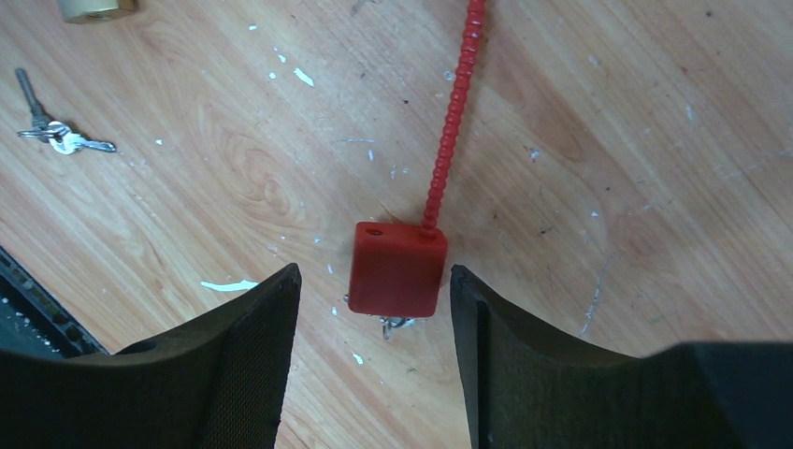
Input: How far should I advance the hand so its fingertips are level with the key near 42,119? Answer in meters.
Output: 0.078 m
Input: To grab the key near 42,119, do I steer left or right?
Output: left
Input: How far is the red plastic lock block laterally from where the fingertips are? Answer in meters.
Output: right 0.008 m
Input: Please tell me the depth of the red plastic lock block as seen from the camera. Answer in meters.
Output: 0.141 m
